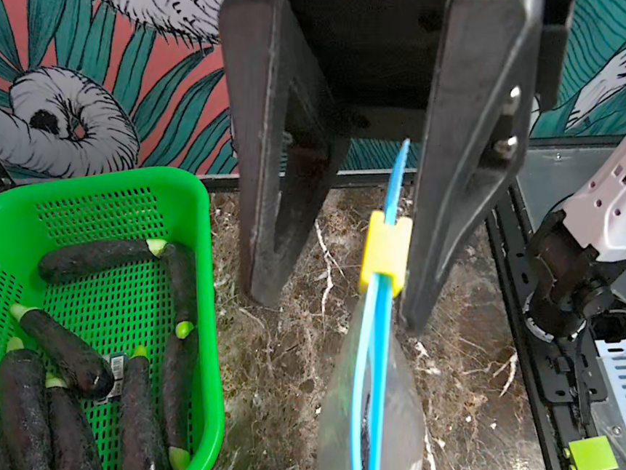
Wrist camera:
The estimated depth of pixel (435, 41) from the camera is 5.3 inches.
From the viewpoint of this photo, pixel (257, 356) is 21.9 inches away.
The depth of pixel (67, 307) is 24.4 inches.
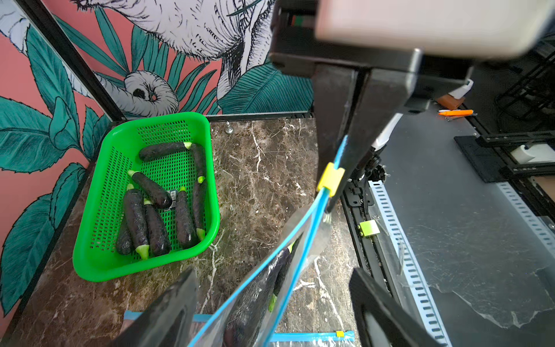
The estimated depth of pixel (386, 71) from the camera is 3.1 inches.
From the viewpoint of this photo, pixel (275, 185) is 21.6 inches away.
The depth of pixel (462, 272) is 17.2 inches.
